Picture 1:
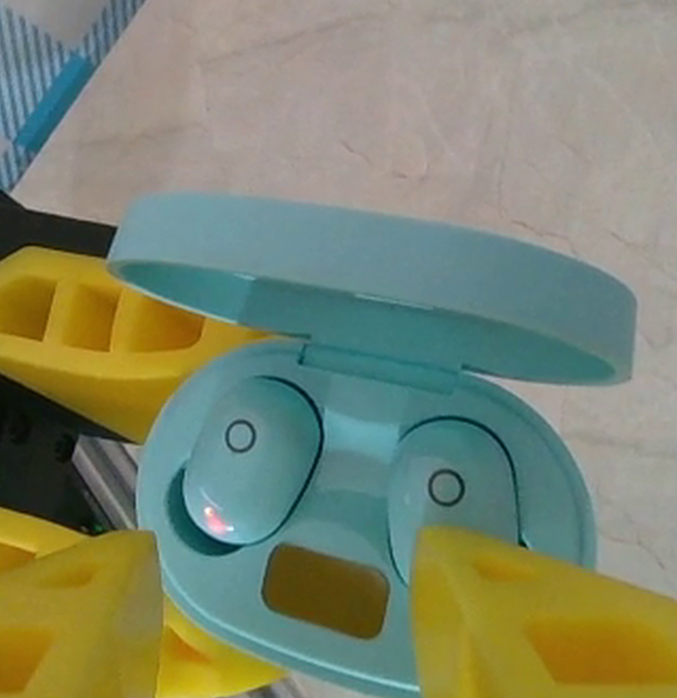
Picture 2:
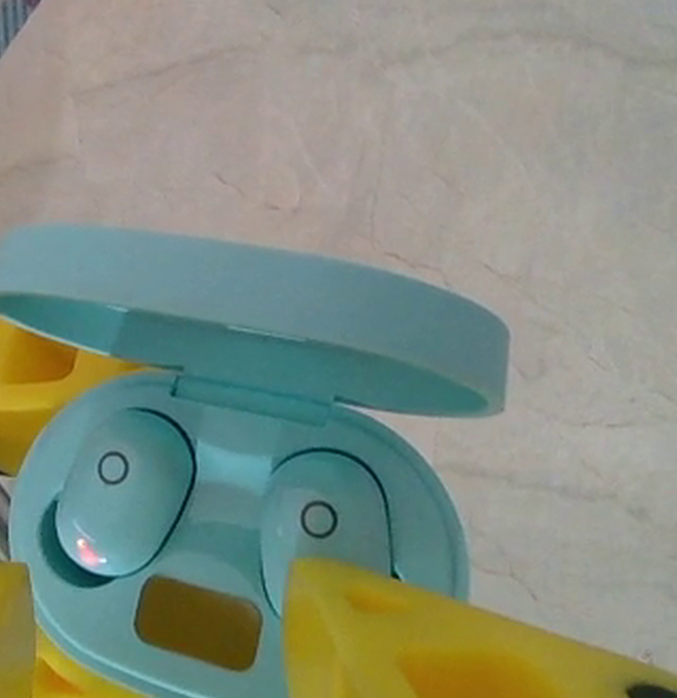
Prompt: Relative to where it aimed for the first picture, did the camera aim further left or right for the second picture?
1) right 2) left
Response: 1)

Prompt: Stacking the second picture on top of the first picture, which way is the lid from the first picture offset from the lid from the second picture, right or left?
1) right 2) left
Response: 1)

